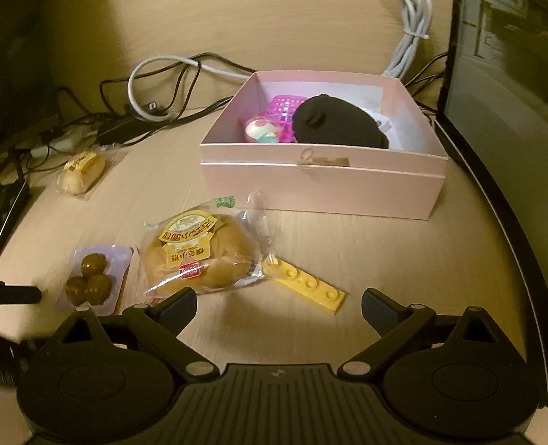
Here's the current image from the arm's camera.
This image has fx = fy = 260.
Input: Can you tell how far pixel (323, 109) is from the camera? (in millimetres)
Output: about 234 mm
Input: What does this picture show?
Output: It shows a black robot gripper over a wooden tabletop with a few small packaged items, an open pink box and some cables behind it.
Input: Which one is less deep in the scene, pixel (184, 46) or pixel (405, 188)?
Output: pixel (405, 188)
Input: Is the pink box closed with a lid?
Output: No, it's open.
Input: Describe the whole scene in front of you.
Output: A light wooden table holds an open pink box with a dark rounded item and some bright pink and colourful things inside. In front of it are a shiny plastic-wrapped package, a small yellowish strip and a small purple packet with brown round shapes on it. Black gripper parts fill the bottom of the view, and black and white cables run along the back of the table.
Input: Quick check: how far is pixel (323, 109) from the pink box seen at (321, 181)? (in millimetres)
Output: about 78 mm
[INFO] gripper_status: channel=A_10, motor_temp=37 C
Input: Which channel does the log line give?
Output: A_10
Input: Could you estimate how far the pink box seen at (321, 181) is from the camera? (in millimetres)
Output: about 210 mm
